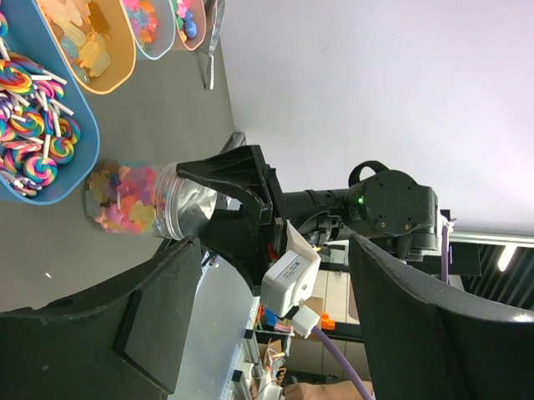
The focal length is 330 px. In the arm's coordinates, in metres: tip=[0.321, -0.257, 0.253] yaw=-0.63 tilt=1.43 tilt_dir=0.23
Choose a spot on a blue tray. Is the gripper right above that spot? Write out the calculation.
Blue tray: pixel (28, 37)
Going straight down, the gripper lands: left of the picture
Error right in the picture ≈ 0.056 m
Error up in the picture ≈ 0.142 m
Picture right, in the arm's axes = (cos(yaw), sin(yaw)) = (cos(-0.63), sin(-0.63)) = (0.808, -0.589)
Picture up, in the arm's axes = (-sin(yaw), cos(yaw)) = (0.589, 0.808)
Move = error right × picture right + error up × picture up = 0.056 × (0.808, -0.589) + 0.142 × (0.589, 0.808) = (0.129, 0.082) m
Goal = tip + move = (0.321, -0.257) + (0.129, 0.082) = (0.450, -0.175) m
Length of the move = √(0.129² + 0.082²) = 0.153 m
Lined up (within 0.02 m)? 0.153 ≥ 0.02, so no
